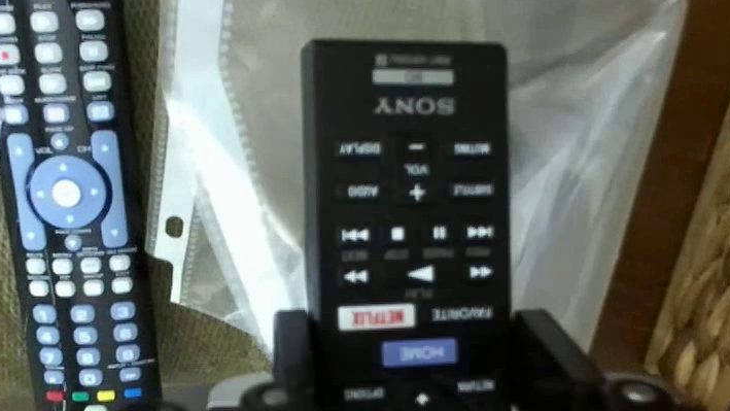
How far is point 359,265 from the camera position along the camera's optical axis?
0.156 meters

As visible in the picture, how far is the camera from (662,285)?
0.439 m

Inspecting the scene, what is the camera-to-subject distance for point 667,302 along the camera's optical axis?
436 millimetres

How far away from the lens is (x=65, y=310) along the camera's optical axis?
10.14 inches

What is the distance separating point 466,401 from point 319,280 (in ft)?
0.134

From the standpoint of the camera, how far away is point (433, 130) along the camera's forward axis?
16.2cm

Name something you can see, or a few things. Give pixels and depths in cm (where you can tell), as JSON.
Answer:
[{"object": "clear plastic bag", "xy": [572, 111]}, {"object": "black remote", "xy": [412, 192], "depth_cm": 16.0}, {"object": "blue-buttoned remote", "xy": [67, 192], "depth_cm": 24.6}]

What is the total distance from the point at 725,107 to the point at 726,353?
5.24 inches

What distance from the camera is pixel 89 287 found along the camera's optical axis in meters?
0.255

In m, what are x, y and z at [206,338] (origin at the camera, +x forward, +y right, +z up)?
(0.307, -0.066, -0.055)

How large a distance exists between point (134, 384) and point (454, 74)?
173 millimetres

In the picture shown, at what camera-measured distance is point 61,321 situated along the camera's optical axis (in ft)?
0.847

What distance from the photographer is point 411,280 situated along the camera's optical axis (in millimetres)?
159

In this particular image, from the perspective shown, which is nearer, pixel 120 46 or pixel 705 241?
pixel 120 46

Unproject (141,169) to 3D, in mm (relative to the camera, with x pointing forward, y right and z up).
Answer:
(270, -82, 13)

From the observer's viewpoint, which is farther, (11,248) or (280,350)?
(11,248)

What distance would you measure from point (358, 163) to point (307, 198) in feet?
0.042

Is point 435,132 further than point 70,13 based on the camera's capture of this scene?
No
